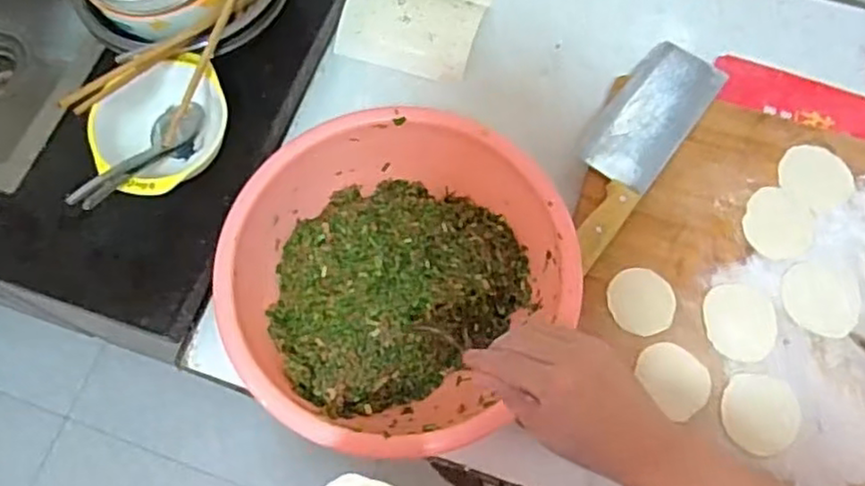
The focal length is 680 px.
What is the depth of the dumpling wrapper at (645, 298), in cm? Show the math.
Edges: (606, 302), (676, 302)
Physical size ≈ 6.4 cm
Size in the image = 676 − 606 = 70 px
Distance = focal length × physical size ÷ size in the image = 680 × 6.4 ÷ 70 = 62.2 cm
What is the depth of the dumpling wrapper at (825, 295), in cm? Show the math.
Edges: (781, 298), (860, 298)
Physical size ≈ 7.2 cm
Size in the image = 860 − 781 = 79 px
Distance = focal length × physical size ÷ size in the image = 680 × 7.2 ÷ 79 = 62.0 cm
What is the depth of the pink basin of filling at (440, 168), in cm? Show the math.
Edges: (213, 283), (583, 283)
Physical size ≈ 32.3 cm
Size in the image = 583 − 213 = 370 px
Distance = focal length × physical size ÷ size in the image = 680 × 32.3 ÷ 370 = 59.4 cm
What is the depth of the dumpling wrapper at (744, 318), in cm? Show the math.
Edges: (739, 283), (739, 362)
Physical size ≈ 7.1 cm
Size in the image = 362 − 283 = 79 px
Distance = focal length × physical size ÷ size in the image = 680 × 7.1 ÷ 79 = 61.1 cm
